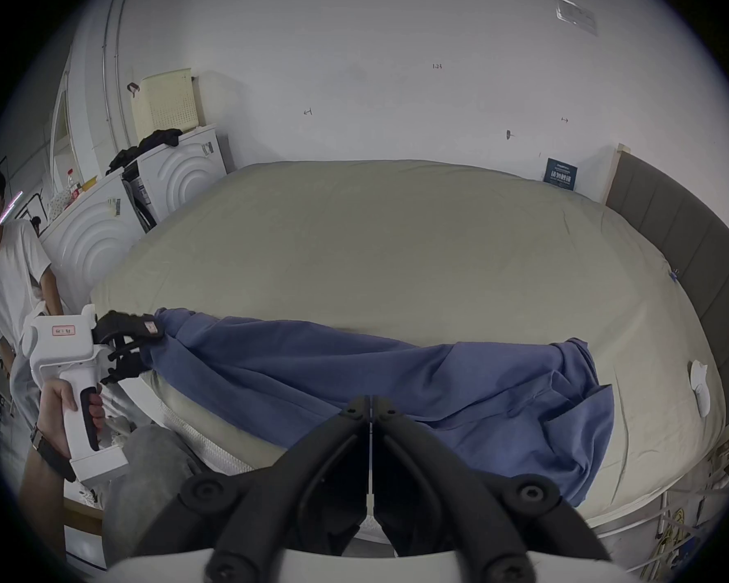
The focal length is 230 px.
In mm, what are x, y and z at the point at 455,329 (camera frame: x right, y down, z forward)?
(119, 49, 285)

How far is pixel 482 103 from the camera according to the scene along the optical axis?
2.330ft

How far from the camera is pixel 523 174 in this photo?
850 mm

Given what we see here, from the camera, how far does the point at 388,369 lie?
0.726 feet

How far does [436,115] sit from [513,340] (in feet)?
3.37

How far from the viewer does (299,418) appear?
200 mm

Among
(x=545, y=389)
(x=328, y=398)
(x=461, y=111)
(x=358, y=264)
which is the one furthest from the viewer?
(x=461, y=111)

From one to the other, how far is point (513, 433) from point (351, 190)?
682 mm

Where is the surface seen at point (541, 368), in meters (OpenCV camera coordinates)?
(0.159, 0.069, 0.162)

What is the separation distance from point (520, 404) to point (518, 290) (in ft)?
0.74

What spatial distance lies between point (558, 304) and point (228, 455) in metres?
0.51

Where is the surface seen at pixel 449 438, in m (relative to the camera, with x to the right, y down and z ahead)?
(0.074, 0.129, 0.168)

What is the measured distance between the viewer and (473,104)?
2.394ft

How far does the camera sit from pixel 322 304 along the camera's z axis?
0.34 m

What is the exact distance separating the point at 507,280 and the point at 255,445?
426mm

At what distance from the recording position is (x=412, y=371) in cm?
21.7

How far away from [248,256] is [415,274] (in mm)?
336

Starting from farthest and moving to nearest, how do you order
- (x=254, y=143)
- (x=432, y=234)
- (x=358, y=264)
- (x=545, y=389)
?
(x=254, y=143) → (x=432, y=234) → (x=358, y=264) → (x=545, y=389)

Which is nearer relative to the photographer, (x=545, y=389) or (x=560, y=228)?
(x=545, y=389)

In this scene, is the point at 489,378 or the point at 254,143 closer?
the point at 489,378

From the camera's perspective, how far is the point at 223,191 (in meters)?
0.85

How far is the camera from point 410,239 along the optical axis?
43.7cm

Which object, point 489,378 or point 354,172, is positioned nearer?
point 489,378
